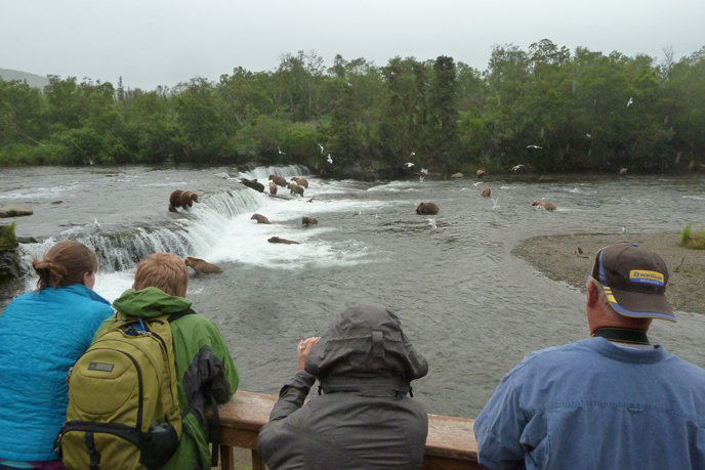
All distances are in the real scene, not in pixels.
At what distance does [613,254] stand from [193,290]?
10.6 metres

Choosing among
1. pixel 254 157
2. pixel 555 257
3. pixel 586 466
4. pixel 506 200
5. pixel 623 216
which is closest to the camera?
pixel 586 466

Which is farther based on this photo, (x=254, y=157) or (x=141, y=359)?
(x=254, y=157)

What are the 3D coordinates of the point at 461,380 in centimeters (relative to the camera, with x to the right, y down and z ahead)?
(154, 205, 745)

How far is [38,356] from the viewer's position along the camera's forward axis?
244cm

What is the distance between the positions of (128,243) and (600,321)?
13224 millimetres

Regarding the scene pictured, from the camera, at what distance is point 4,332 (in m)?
2.51

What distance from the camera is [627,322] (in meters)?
1.70

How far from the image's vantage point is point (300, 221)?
2023cm

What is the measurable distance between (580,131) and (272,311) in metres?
42.4

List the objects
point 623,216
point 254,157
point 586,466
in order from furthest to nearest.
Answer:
1. point 254,157
2. point 623,216
3. point 586,466

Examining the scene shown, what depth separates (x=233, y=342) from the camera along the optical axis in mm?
8805

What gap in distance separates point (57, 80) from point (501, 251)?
173ft

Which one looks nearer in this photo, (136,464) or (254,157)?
(136,464)

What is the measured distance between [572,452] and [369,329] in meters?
0.76

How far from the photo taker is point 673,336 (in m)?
8.60

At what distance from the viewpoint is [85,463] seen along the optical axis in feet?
7.09

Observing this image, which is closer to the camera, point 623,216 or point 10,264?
point 10,264

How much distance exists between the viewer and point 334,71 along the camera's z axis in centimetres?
7412

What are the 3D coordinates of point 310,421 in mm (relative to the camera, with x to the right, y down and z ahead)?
(-155, 695, 1972)

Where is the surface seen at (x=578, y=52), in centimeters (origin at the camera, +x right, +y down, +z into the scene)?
(2780, -2244, 6512)

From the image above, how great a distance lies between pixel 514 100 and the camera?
48.6m

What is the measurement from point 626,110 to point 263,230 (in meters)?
38.8
